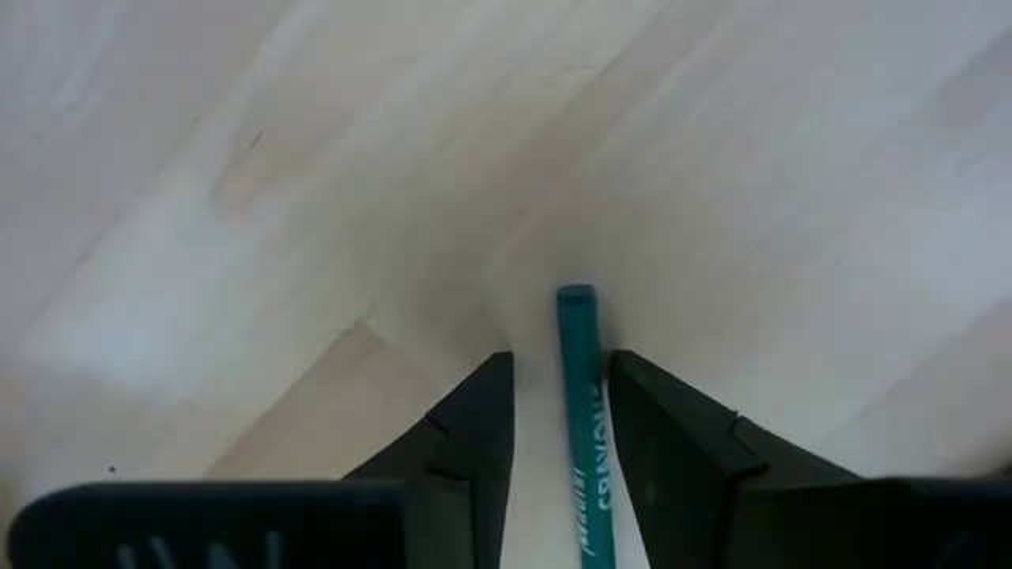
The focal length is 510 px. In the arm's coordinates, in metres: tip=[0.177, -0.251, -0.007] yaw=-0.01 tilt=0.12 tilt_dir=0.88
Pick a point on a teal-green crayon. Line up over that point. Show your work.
Teal-green crayon: pixel (577, 414)
Going straight down, the gripper lands at: (557, 379)
Error right in the picture ≈ 0.003 m
Error up in the picture ≈ -0.007 m
Picture right, in the arm's axes = (cos(yaw), sin(yaw)) = (cos(-0.01), sin(-0.01)) = (1.000, -0.010)
Picture up, in the arm's axes = (-sin(yaw), cos(yaw)) = (0.010, 1.000)
Move = error right * picture right + error up * picture up = 0.003 * (1.000, -0.010) + (-0.007) * (0.010, 1.000) = (0.003, -0.007) m
Goal = tip + move = (0.177, -0.251) + (0.003, -0.007) = (0.180, -0.258) m
Length of the move = sqrt(0.003^2 + (-0.007)^2) = 0.008 m
Lined up before the move (within 0.02 m)? 0.008 < 0.02, so yes
